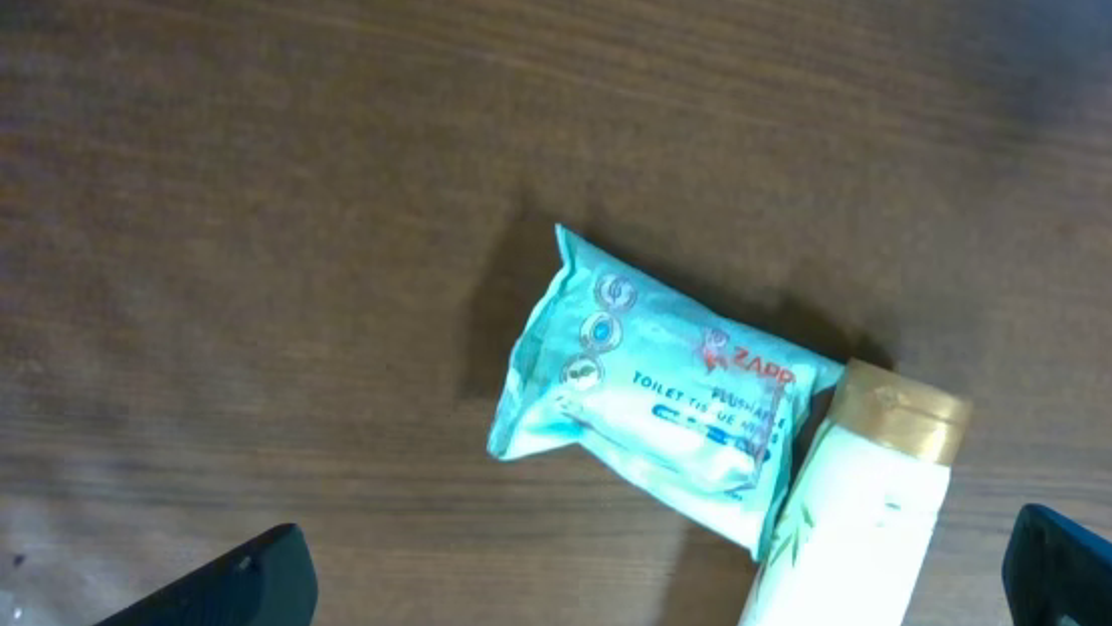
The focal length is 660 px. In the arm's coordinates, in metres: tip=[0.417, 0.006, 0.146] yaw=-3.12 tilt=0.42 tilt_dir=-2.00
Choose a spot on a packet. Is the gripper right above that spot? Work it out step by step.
Packet: pixel (646, 379)
Going straight down, the gripper lands at: (569, 400)
Gap right in the image ≈ 0.025 m
Gap up in the image ≈ 0.007 m
Image right, in the arm's axes = (cos(yaw), sin(yaw)) = (cos(-3.12), sin(-3.12)) = (-1.000, -0.022)
Image up, in the arm's axes = (-sin(yaw), cos(yaw)) = (0.022, -1.000)
Move = gap right × image right + gap up × image up = 0.025 × (-1.000, -0.022) + 0.007 × (0.022, -1.000) = (-0.025, -0.008) m
Goal = tip + move = (0.417, 0.006) + (-0.025, -0.008) = (0.392, -0.002) m
Distance to move = √((-0.025)² + (-0.008)²) = 0.026 m
Lined up (within 0.02 m)? 0.026 ≥ 0.02, so no
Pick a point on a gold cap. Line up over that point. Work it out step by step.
Gold cap: pixel (887, 407)
Going straight down, the gripper lands at: (569, 400)
Gap right in the image ≈ 0.113 m
Gap up in the image ≈ -0.004 m
Image right, in the arm's axes = (cos(yaw), sin(yaw)) = (cos(-3.12), sin(-3.12)) = (-1.000, -0.022)
Image up, in the arm's axes = (-sin(yaw), cos(yaw)) = (0.022, -1.000)
Move = gap right × image right + gap up × image up = 0.113 × (-1.000, -0.022) + (-0.004) × (0.022, -1.000) = (-0.113, 0.002) m
Goal = tip + move = (0.417, 0.006) + (-0.113, 0.002) = (0.304, 0.008) m
Distance to move = √((-0.113)² + 0.002²) = 0.113 m
Lined up already (within 0.02 m)? 0.113 ≥ 0.02, so no
